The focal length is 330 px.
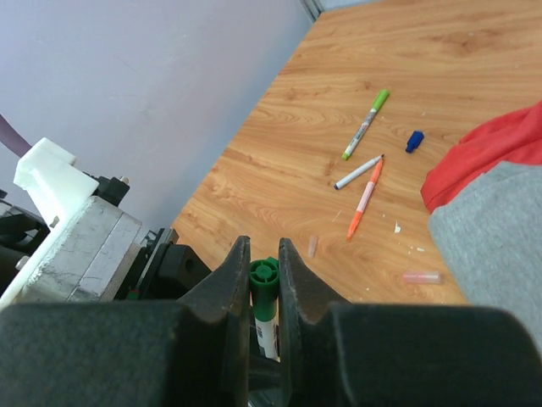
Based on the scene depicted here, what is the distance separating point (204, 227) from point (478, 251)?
0.488m

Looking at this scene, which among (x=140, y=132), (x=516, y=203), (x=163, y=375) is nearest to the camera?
(x=163, y=375)

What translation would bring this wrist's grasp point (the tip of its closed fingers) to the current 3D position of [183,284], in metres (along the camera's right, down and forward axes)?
(-0.039, 0.024, 0.025)

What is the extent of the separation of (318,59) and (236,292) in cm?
75.1

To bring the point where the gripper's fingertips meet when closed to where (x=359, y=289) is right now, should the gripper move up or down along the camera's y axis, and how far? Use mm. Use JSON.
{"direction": "down", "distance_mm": 90}

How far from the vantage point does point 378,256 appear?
418mm

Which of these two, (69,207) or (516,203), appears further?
(516,203)

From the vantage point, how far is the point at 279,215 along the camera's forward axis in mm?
564

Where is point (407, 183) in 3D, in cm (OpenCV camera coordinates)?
(19.0, -2.4, 44.8)

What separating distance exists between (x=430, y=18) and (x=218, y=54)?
45.0cm

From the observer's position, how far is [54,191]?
0.129 m

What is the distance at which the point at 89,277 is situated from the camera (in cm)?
11.5

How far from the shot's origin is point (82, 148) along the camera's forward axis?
65.9cm

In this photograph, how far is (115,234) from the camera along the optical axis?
0.419 ft

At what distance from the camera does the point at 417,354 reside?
0.031 meters

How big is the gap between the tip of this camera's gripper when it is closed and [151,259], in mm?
69

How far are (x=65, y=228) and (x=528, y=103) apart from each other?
0.505 m

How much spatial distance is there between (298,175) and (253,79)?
38.4cm

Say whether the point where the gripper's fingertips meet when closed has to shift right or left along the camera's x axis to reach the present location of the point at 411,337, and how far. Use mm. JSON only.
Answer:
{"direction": "right", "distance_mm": 20}

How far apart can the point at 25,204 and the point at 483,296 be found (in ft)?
2.416

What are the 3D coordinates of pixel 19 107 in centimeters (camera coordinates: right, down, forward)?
(-44.4, -16.8, 58.0)

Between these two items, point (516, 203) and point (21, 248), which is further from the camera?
point (516, 203)

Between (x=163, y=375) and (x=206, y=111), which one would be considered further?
(x=206, y=111)

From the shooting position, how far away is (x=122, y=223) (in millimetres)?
131

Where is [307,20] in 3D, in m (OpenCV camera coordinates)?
(0.107, -0.494, 0.895)

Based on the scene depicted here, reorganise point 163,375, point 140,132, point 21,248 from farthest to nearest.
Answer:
1. point 140,132
2. point 21,248
3. point 163,375

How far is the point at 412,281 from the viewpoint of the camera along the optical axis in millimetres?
373
